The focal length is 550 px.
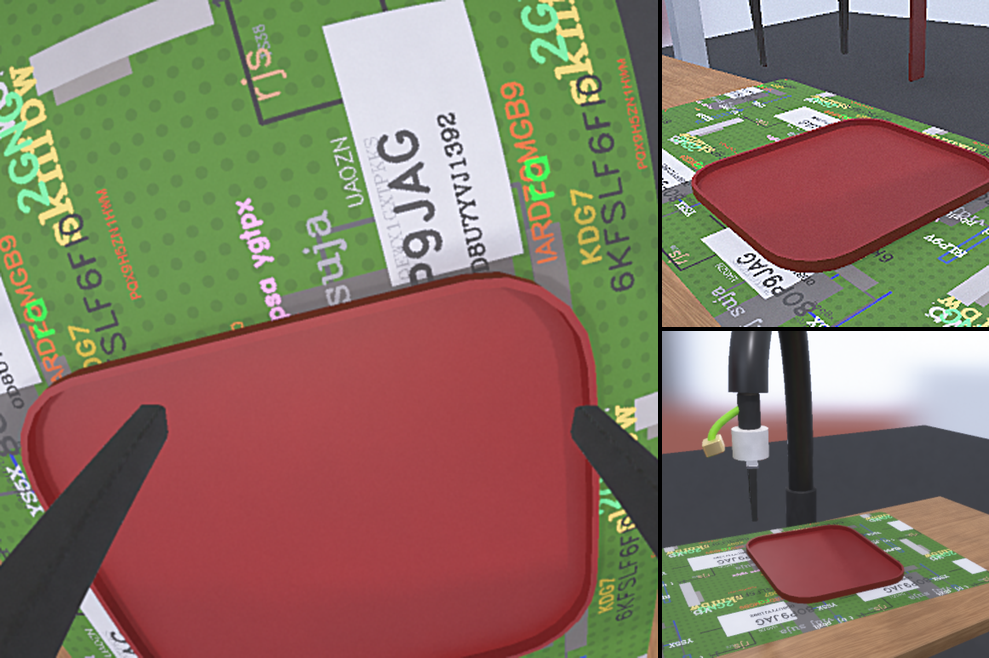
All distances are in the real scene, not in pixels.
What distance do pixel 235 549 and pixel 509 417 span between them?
0.159 meters

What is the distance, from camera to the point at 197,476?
261 millimetres

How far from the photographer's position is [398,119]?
0.698 ft

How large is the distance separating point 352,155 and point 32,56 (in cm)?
15.5

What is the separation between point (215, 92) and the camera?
209mm

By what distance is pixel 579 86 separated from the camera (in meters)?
0.206

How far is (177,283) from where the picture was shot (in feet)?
0.770

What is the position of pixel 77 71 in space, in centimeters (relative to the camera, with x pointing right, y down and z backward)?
(-11.1, -11.3, -20.5)

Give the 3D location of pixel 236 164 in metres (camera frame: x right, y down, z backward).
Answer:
(-0.039, -0.069, -0.219)

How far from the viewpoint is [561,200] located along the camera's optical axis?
0.727 feet

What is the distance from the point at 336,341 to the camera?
23.9 cm

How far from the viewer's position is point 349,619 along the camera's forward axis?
29.3cm

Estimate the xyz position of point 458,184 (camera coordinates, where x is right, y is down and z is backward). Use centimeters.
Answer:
(5.4, -6.1, -22.1)

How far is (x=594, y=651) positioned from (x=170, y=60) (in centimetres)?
44.5

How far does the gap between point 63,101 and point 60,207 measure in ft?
0.158

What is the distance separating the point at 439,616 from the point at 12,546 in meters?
0.267

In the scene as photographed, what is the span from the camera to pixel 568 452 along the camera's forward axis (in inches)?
10.12
